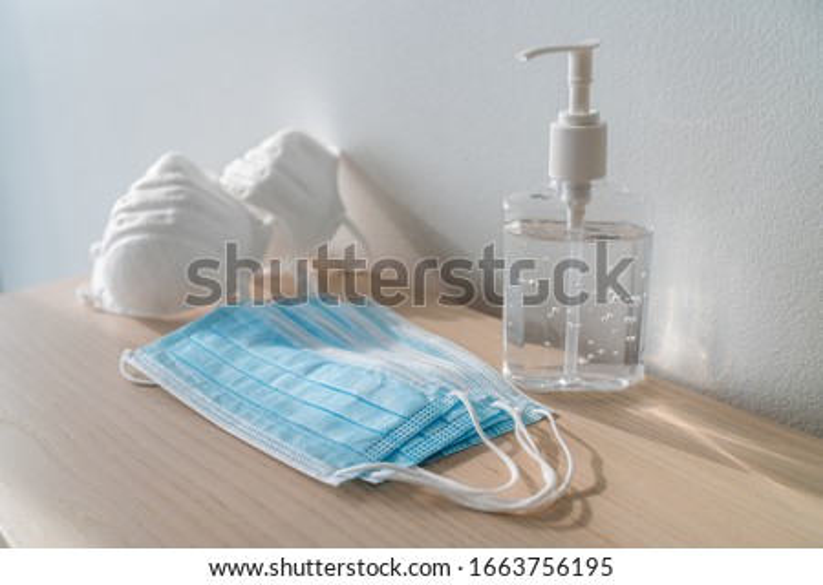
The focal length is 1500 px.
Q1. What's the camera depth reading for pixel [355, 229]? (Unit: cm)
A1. 89.4

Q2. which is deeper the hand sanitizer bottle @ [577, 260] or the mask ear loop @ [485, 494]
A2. hand sanitizer bottle

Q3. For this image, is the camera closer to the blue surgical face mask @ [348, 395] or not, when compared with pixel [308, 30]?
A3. Yes.

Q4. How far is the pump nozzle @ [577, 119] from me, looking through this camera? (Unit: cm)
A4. 67.7

